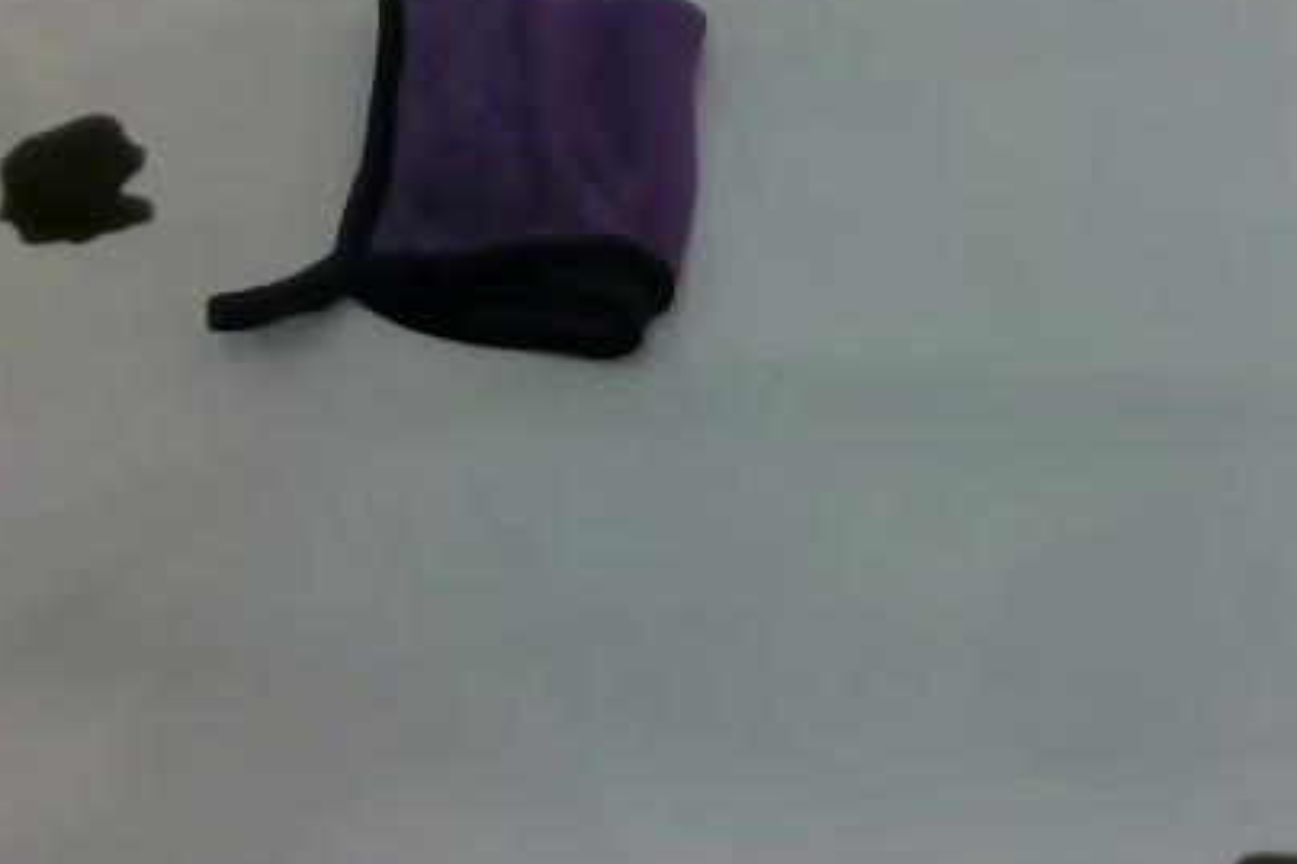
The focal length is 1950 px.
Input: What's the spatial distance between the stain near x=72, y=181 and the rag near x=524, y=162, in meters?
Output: 0.141 m
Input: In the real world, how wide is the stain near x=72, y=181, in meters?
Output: 0.040 m
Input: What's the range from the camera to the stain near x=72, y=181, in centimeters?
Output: 58.7 cm
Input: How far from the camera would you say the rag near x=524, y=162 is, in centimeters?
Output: 56.0 cm
